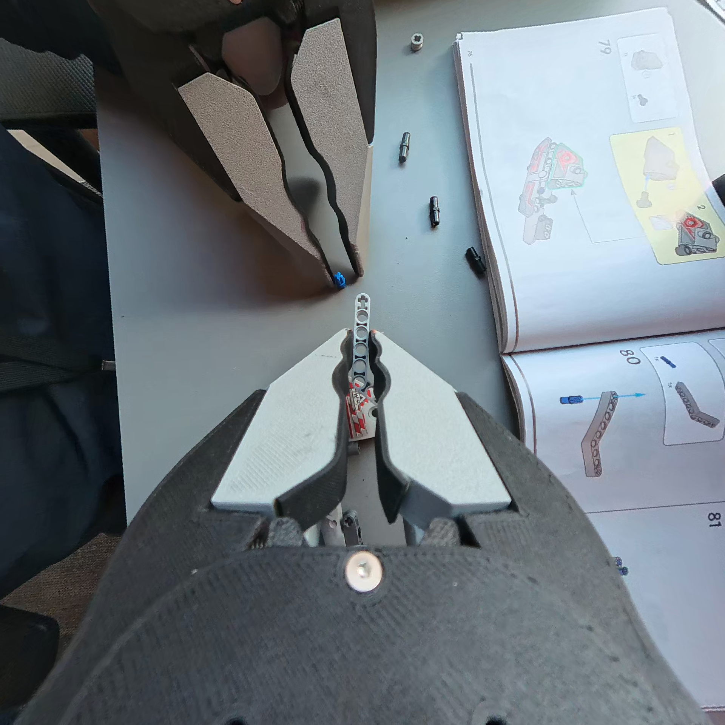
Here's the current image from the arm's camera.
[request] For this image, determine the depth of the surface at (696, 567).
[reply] Somewhere near 0.159 metres.
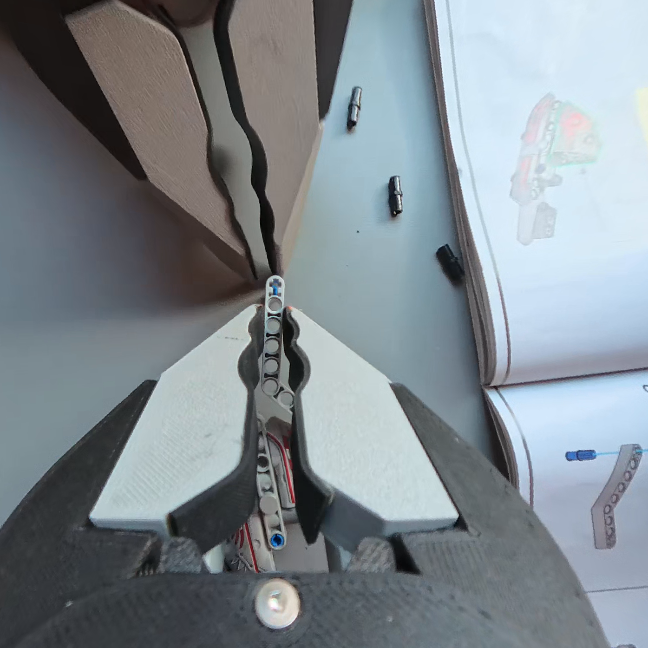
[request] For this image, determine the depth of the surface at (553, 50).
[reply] Somewhere near 0.186 metres.
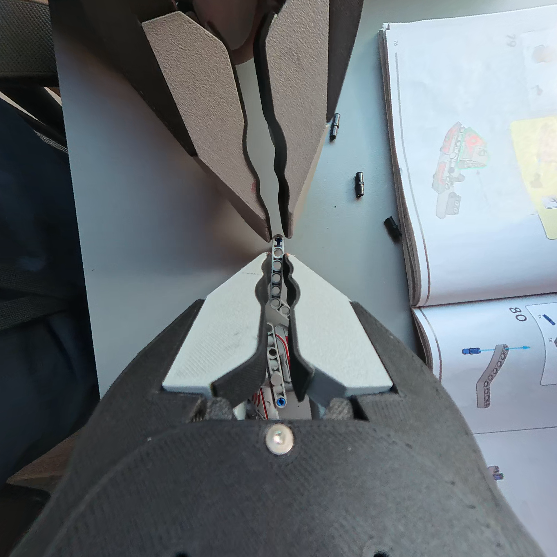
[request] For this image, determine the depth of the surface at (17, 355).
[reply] Somewhere near 0.166 metres.
